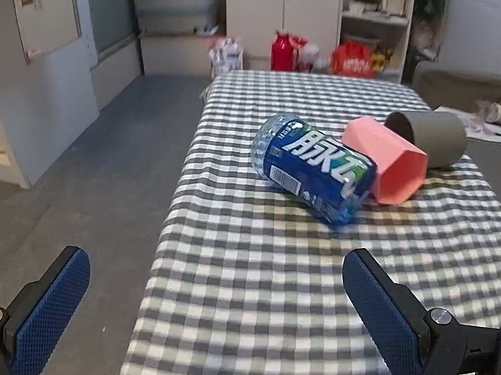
Question: Quick one: depth of the blue labelled bottle in cm?
Answer: approximately 24cm

Question: Work out how far the grey cylindrical cup at (439,133) is from the camera's viewpoint. Measure in cm.
Answer: approximately 29cm

Question: Depth reading at the pink hexagonal cup at (403,163) in cm?
Answer: approximately 26cm

Question: Not the length, the width: how wide is the blue labelled bottle in cm?
Answer: approximately 6cm

